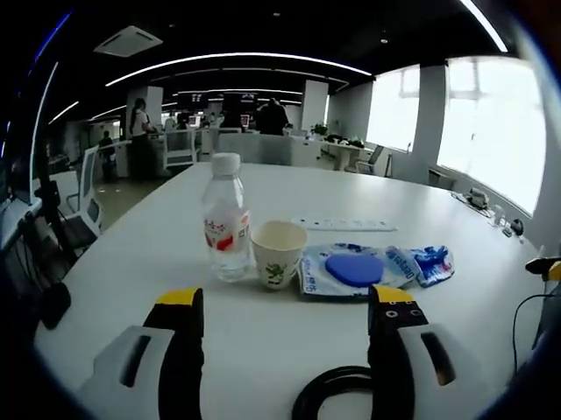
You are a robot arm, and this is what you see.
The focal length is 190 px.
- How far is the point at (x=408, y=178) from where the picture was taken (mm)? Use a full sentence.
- Measured from the camera, the point at (x=408, y=178) is 1256 mm away.
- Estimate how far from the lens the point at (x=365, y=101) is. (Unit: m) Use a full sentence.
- Looking through the camera, the point at (x=365, y=101) is about 3.928 m away.
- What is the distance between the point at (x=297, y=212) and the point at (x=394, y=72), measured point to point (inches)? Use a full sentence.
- The Euclidean distance from the point at (x=297, y=212) to the point at (x=394, y=72) measures 169.8 in.
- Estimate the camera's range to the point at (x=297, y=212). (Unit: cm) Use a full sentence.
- Looking through the camera, the point at (x=297, y=212) is about 47.3 cm away.
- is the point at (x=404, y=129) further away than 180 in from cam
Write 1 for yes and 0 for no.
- 0
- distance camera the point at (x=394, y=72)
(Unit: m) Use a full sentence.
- The range from the camera to the point at (x=394, y=72) is 2.652 m.
